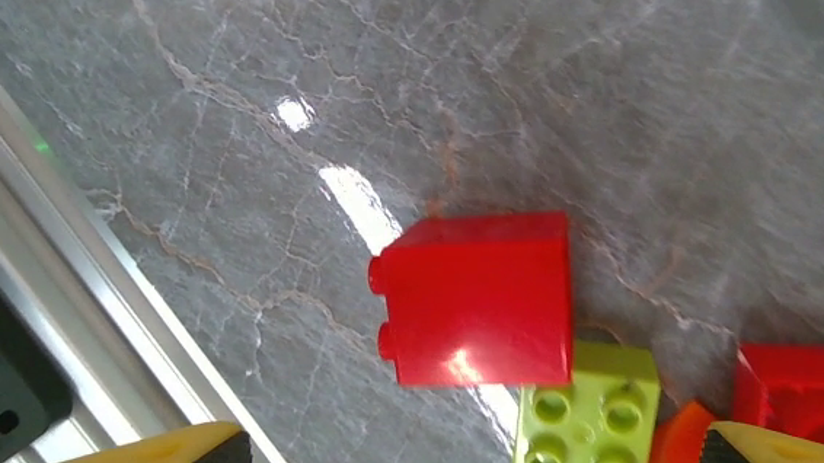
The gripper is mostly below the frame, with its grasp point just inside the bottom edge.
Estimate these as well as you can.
What's the remaining forward stroke to the orange brick at pixel (677, 438)?

Around 35 mm

hand lined up w/ the orange brick at pixel (677, 438) to within 50 mm? Reply YES or NO.

NO

